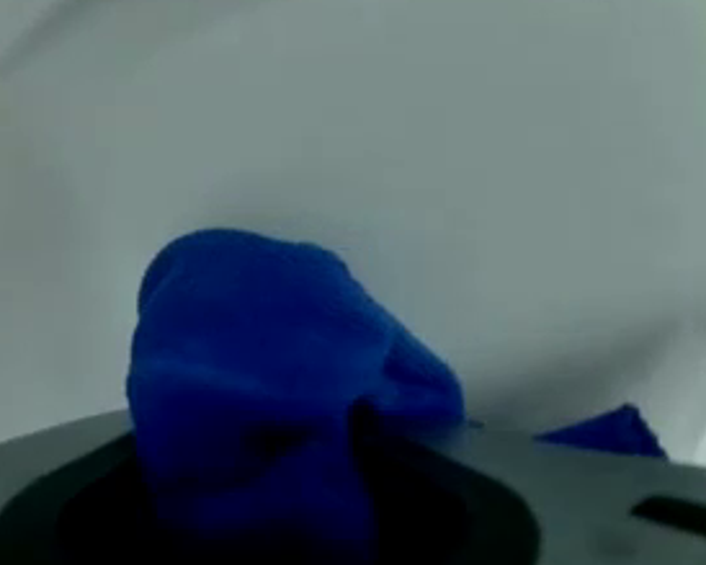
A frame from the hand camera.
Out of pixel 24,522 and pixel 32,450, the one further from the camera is pixel 32,450.
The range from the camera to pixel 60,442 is 8 cm.
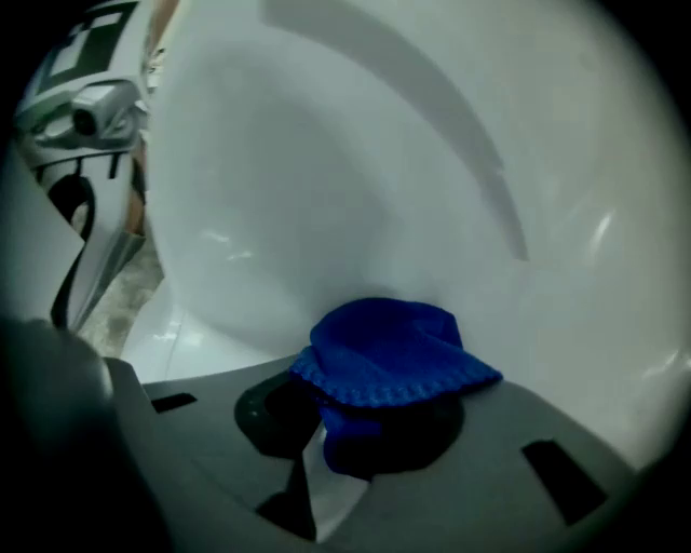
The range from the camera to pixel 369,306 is 10 cm.
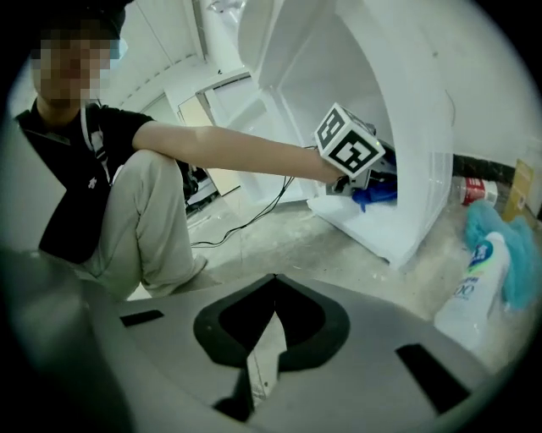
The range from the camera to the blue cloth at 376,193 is 21 cm.
